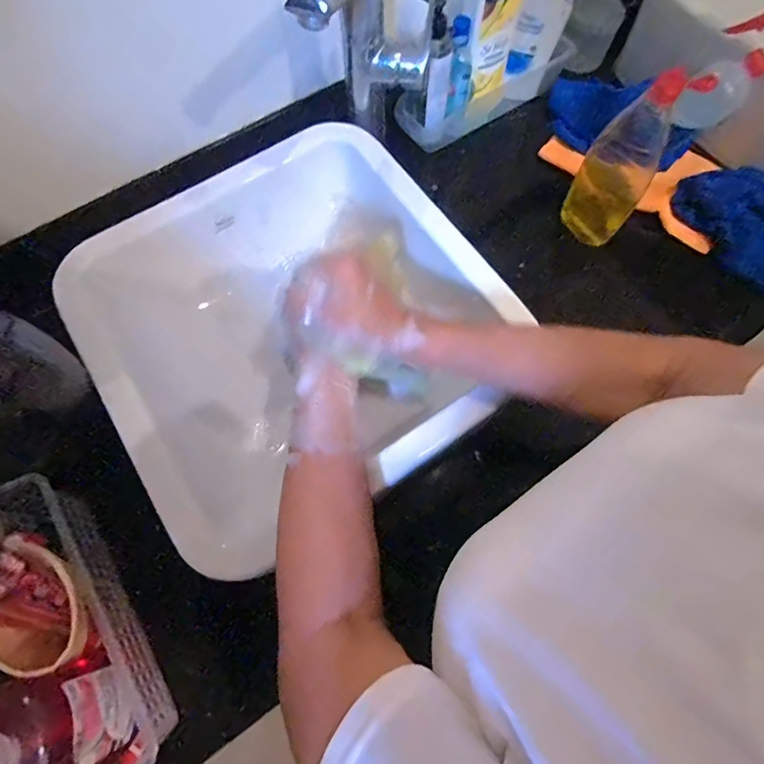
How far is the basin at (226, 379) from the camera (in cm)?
51.2
